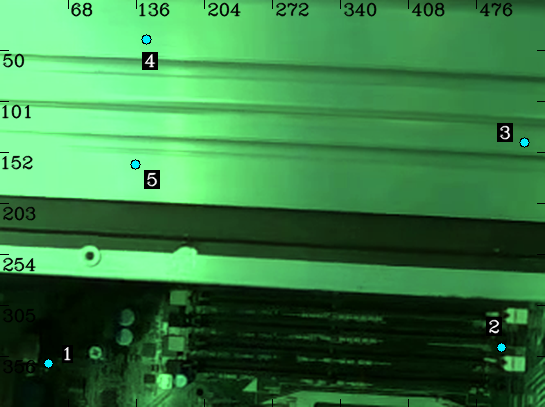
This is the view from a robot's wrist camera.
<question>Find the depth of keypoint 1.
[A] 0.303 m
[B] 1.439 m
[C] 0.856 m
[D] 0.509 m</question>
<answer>[A] 0.303 m</answer>
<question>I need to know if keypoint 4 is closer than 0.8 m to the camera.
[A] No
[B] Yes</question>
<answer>[B] Yes</answer>
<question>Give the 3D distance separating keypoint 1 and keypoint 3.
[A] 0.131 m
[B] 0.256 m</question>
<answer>[B] 0.256 m</answer>
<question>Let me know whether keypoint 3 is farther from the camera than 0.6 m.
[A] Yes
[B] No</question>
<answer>[B] No</answer>
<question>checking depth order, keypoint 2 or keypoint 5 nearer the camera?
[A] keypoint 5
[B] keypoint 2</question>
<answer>[B] keypoint 2</answer>
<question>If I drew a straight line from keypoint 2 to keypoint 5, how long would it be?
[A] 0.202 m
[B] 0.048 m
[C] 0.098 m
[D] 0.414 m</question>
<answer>[A] 0.202 m</answer>
